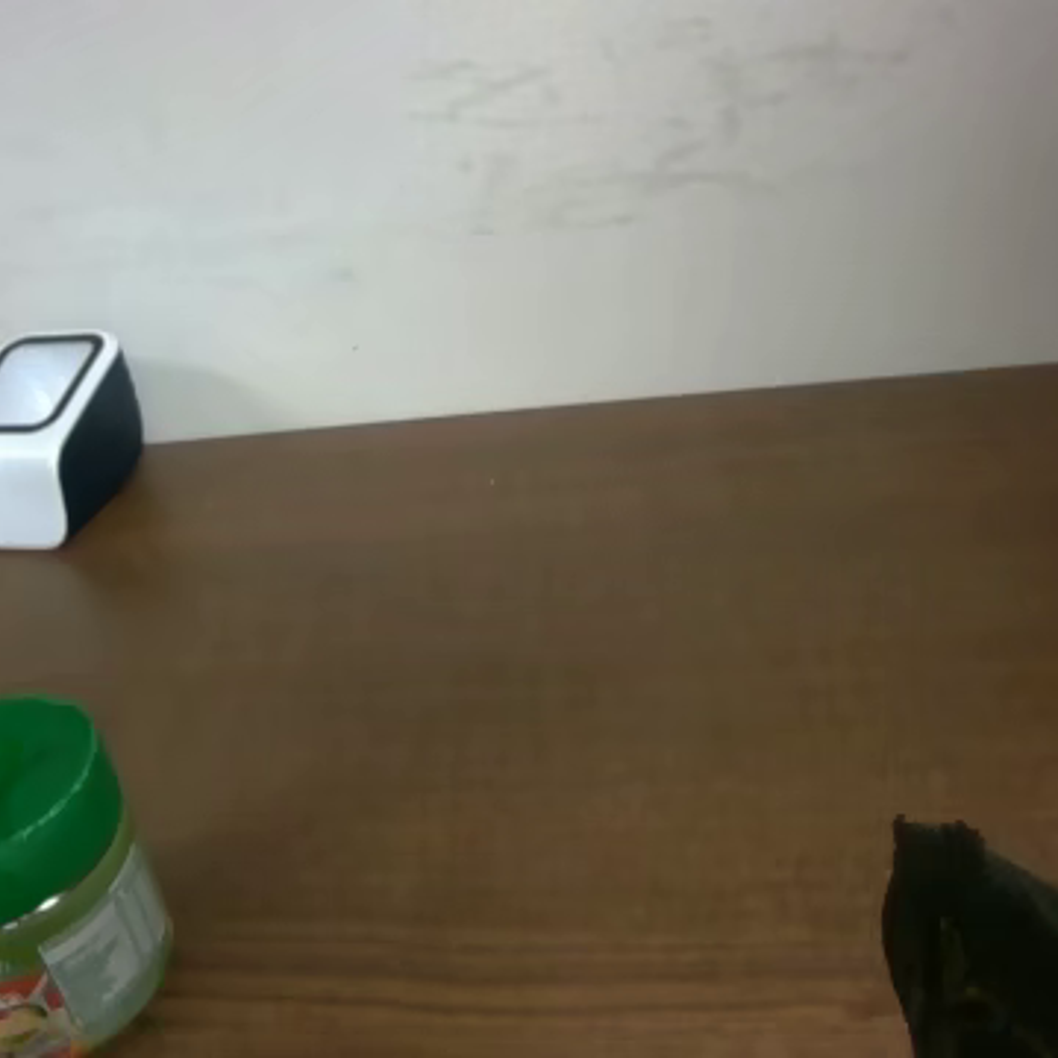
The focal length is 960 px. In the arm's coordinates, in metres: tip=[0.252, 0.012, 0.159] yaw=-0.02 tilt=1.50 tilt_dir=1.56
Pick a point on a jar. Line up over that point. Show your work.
Jar: pixel (63, 924)
Spot straight below the gripper: below the image
Gap right in the image ≈ -0.102 m
Gap up in the image ≈ 0.096 m
Image right, in the arm's axes = (cos(yaw), sin(yaw)) = (cos(-0.02), sin(-0.02)) = (1.000, -0.020)
Image up, in the arm's axes = (-sin(yaw), cos(yaw)) = (0.020, 1.000)
Move = gap right × image right + gap up × image up = -0.102 × (1.000, -0.020) + 0.096 × (0.020, 1.000) = (-0.100, 0.098) m
New position = tip + move = (0.252, 0.012) + (-0.100, 0.098) = (0.152, 0.110) m
Length of the move = √((-0.100)² + 0.098²) = 0.140 m
Already lined up (within 0.02 m)? 0.140 ≥ 0.02, so no
